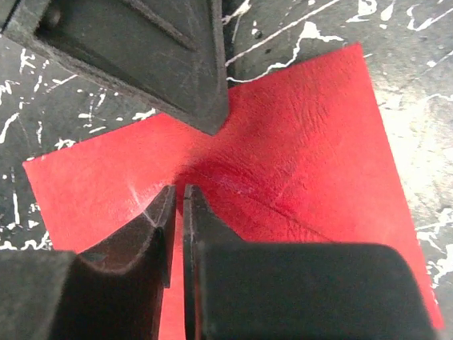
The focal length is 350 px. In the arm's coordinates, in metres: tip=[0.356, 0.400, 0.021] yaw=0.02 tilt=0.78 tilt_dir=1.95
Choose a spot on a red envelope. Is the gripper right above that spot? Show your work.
Red envelope: pixel (294, 174)
Going straight down, the gripper lands at: (183, 188)
Gap right in the image ~ 0.047 m
Gap up in the image ~ 0.010 m
Image right, in the arm's axes = (cos(yaw), sin(yaw)) = (cos(0.02), sin(0.02)) = (1.000, 0.020)
Image up, in the arm's axes = (-sin(yaw), cos(yaw)) = (-0.020, 1.000)
Move = gap right * image right + gap up * image up = 0.047 * (1.000, 0.020) + 0.010 * (-0.020, 1.000) = (0.047, 0.011) m
New position = tip + move = (0.356, 0.400) + (0.047, 0.011) = (0.403, 0.411) m
Distance to move = sqrt(0.047**2 + 0.011**2) = 0.048 m
Lined up (within 0.02 m)? 0.048 >= 0.02, so no
